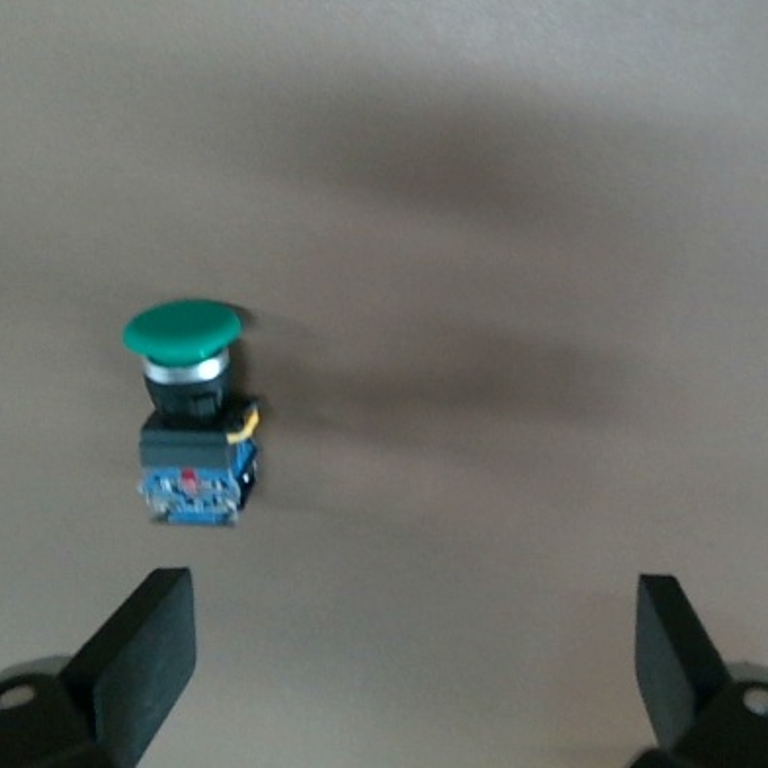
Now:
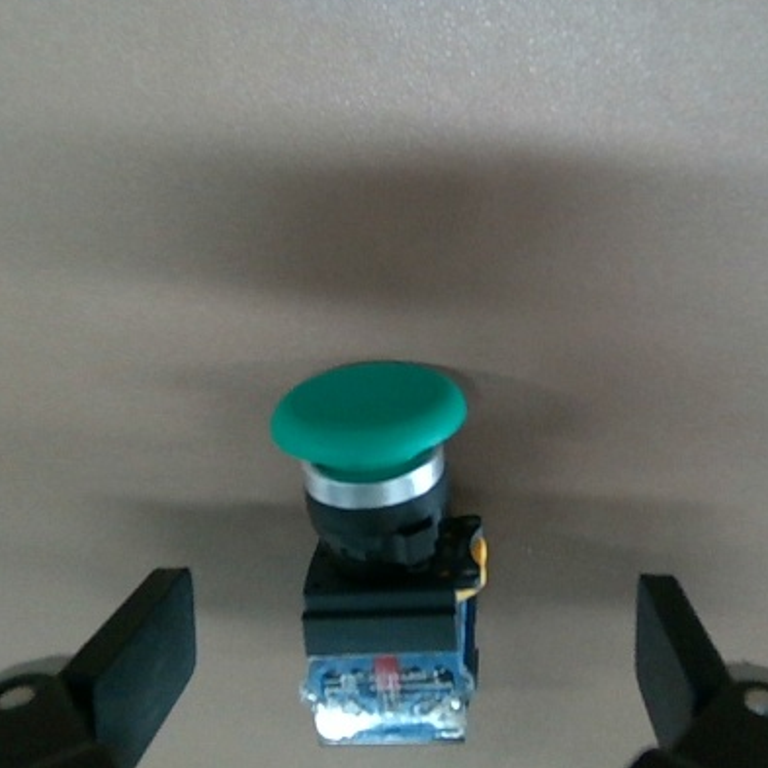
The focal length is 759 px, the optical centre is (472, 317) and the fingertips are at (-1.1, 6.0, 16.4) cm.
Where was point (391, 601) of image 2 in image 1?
[191, 438]
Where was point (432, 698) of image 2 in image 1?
[215, 497]
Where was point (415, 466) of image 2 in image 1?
[204, 361]
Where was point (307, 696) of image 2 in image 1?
[142, 491]
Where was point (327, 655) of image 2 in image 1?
[154, 467]
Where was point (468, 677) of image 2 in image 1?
[236, 486]
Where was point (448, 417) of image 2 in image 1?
[227, 334]
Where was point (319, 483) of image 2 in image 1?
[149, 367]
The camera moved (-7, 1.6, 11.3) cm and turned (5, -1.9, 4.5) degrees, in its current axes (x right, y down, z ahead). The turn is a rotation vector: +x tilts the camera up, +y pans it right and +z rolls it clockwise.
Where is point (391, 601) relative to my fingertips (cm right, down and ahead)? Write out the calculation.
Match in image 1: (191, 438)
Lens distortion: small
Corrected for the turn = (191, 438) rotated by (-5, 1.9, -4.5) degrees = (227, 526)
Parallax in x = 227 - 391 = -164 px
Pixels from centre = 227 - 472 = -245 px
Depth = (focal length * move right - pixels from centre * move ahead) / parallax = (759 * (-7) - (-245) * 11.3) / (-164) = (-5313 - (-2768.5)) / (-164) = -2544.5 / (-164) = 15.5 cm
Right of the camera = (x - centre x) * depth / focal length = (391 - 472) * 15.5 / 759 = -1.7 cm
Down from the camera = (y - centre y) * depth / focal length = (601 - 317) * 15.5 / 759 = 5.8 cm
Offset = (right, down, depth) - fingertips = (-1.7, 5.8, 15.5) - (-1.1, 6.0, 16.4) = (-0.6, -0.2, -0.9) cm
Between the fingers? yes
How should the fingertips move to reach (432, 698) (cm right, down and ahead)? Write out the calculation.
Match in image 1: (215, 497)
Lens distortion: small
Corrected for the turn = (215, 497) rotated by (-5, 1.9, -4.5) degrees = (254, 585)
Parallax in x = 254 - 432 = -178 px
Pixels from centre = 254 - 472 = -218 px
Depth = (focal length * move right - pixels from centre * move ahead) / parallax = (759 * (-7) - (-218) * 11.3) / (-178) = (-5313 - (-2463.4)) / (-178) = -2849.6 / (-178) = 16.0 cm
Right of the camera = (x - centre x) * depth / focal length = (432 - 472) * 16.0 / 759 = -0.8 cm
Down from the camera = (y - centre y) * depth / focal length = (698 - 317) * 16.0 / 759 = 8.0 cm
Offset = (right, down, depth) - fingertips = (-0.8, 8.0, 16.0) - (-1.1, 6.0, 16.4) = (0.3, 2.0, -0.4) cm
Between the fingers? no
